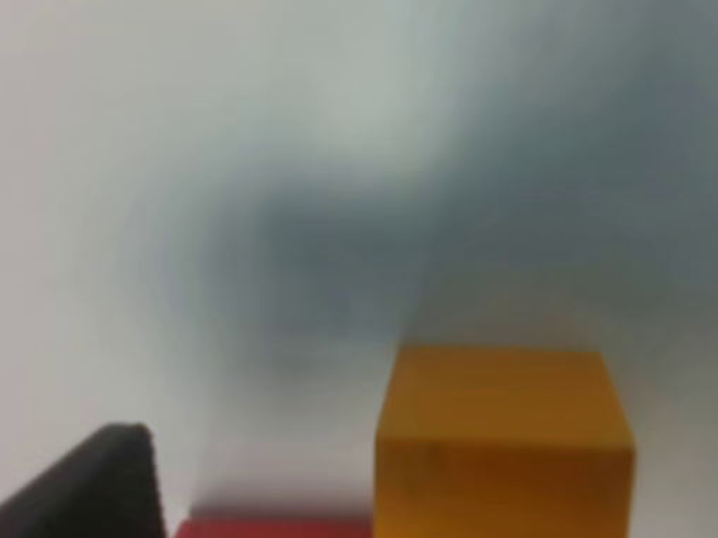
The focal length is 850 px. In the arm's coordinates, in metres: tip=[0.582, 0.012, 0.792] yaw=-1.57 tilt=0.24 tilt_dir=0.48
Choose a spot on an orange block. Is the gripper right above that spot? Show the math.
Orange block: at (505, 449)
Where the gripper would land: (449, 456)
Gap right in the picture ≈ 0.008 m
Gap up in the picture ≈ 0.002 m
Picture right, in the arm's axes = (cos(yaw), sin(yaw)) = (cos(-1.57), sin(-1.57)) = (0.001, -1.000)
Picture up, in the arm's axes = (-sin(yaw), cos(yaw)) = (1.000, 0.001)
Move = gap right · picture right + gap up · picture up = 0.008 · (0.001, -1.000) + 0.002 · (1.000, 0.001) = (0.002, -0.008) m
Target = tip + move = (0.582, 0.012) + (0.002, -0.008) = (0.584, 0.004) m
Distance to move = √(0.002² + (-0.008)²) = 0.008 m
Lined up (within 0.02 m)? 0.008 < 0.02, so yes
